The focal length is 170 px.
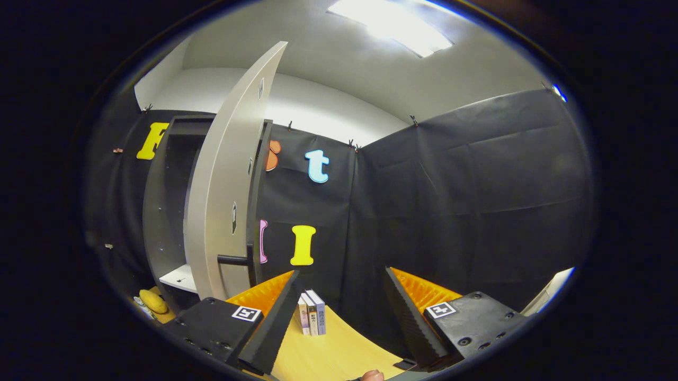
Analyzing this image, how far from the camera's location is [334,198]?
47.90 inches

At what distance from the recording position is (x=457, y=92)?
1256mm

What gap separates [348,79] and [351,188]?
1.405 meters

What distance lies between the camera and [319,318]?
47.0 cm

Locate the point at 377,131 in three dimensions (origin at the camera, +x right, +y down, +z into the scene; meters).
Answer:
(0.424, -0.814, 1.791)

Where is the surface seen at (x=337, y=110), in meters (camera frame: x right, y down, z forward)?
(-0.029, -0.966, 1.530)

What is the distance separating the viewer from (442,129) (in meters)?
0.721

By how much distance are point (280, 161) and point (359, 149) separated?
27.54 inches

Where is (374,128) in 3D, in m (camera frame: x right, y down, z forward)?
(0.384, -0.841, 1.769)

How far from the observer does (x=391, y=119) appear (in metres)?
2.077

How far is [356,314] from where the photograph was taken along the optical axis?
35.48 inches

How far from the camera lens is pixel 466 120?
594mm

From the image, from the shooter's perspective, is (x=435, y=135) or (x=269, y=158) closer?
(x=435, y=135)

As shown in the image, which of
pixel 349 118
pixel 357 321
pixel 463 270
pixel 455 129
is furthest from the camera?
pixel 349 118

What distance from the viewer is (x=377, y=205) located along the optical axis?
1052mm

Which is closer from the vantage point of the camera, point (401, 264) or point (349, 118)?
point (401, 264)

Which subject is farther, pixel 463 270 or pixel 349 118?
pixel 349 118

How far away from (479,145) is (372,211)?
79.1 cm

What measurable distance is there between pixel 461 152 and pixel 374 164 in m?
0.650

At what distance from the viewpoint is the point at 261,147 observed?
0.427 metres

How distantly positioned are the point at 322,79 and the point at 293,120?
86.8 centimetres

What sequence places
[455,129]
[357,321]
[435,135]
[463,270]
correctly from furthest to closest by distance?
[357,321] > [435,135] > [455,129] > [463,270]

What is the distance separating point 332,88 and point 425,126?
1378 millimetres
